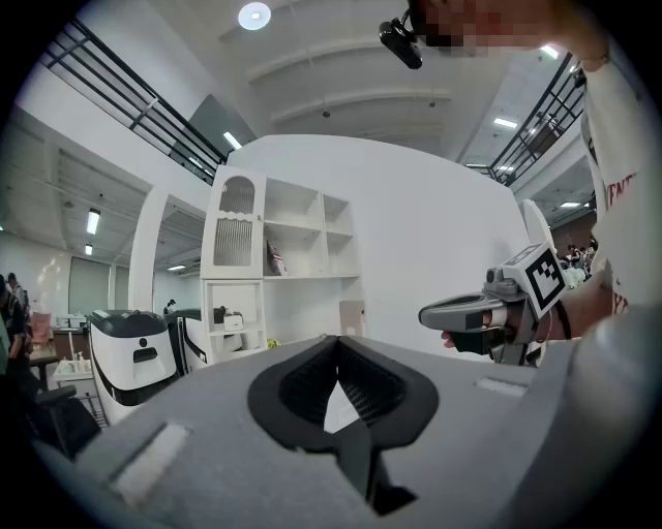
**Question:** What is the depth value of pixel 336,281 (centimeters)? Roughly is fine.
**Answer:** That's 137cm.

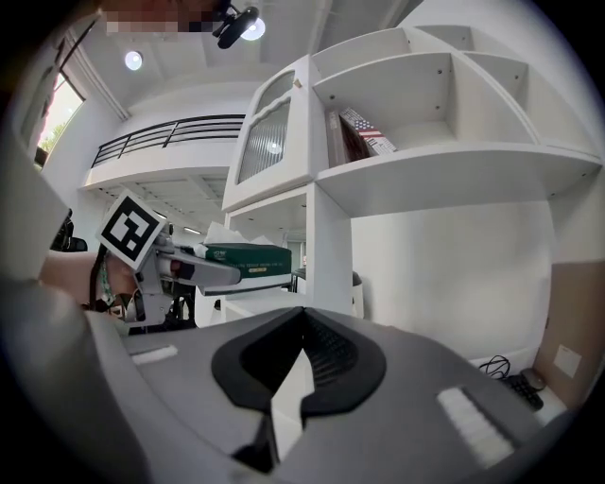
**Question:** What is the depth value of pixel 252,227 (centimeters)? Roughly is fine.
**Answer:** That's 44cm.

